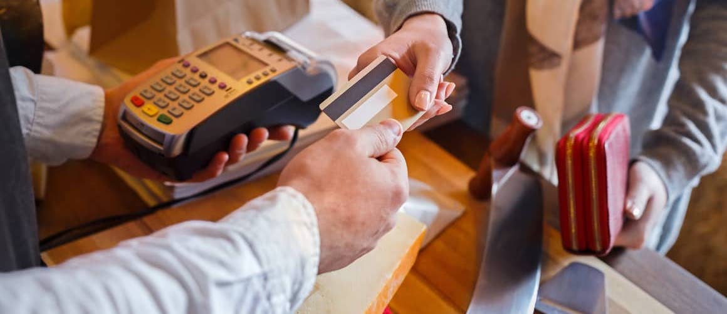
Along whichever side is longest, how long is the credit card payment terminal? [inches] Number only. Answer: 7.7
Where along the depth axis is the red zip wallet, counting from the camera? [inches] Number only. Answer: 26.8
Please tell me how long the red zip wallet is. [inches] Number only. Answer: 5.0
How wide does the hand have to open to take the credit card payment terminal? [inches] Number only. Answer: 3.2
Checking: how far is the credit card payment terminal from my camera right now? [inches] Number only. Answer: 26.5
